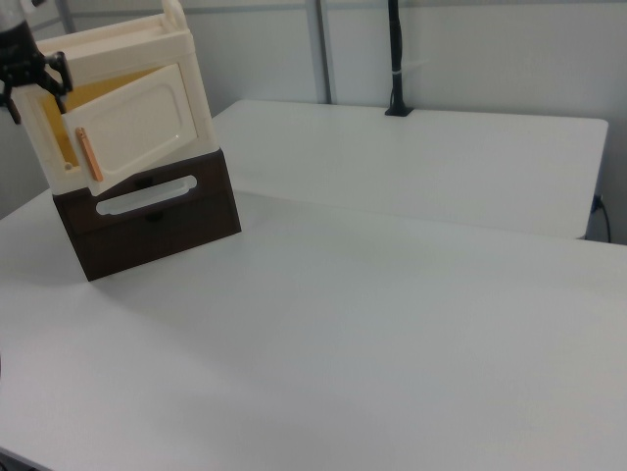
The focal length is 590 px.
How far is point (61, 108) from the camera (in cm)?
99.7
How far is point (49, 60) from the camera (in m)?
0.94
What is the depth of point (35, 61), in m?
0.93
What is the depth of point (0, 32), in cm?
87.9
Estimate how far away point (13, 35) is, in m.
0.87
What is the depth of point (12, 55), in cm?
88.7
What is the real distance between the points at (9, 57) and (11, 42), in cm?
2.4
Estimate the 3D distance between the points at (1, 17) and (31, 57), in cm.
8.8
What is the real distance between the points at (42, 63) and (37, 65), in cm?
0.8
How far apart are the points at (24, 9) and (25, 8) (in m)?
0.003
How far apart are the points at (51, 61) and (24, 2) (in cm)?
9.9
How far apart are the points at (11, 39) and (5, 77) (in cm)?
7.5
